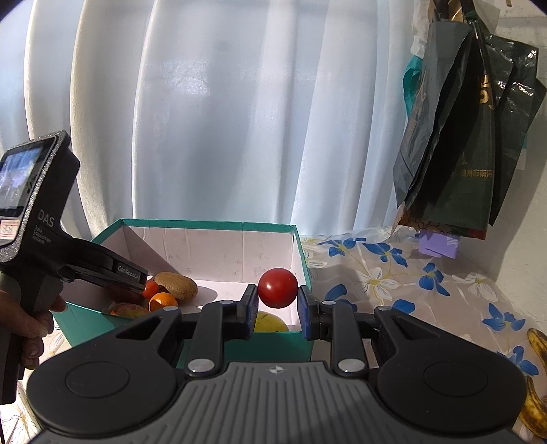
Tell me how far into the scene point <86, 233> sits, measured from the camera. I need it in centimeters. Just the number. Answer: 48.3
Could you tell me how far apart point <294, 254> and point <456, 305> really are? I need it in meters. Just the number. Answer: 0.313
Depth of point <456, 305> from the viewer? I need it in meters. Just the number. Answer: 0.358
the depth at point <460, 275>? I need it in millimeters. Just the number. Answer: 440
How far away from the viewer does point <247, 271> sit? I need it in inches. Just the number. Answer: 15.8
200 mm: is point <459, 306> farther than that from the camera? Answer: yep
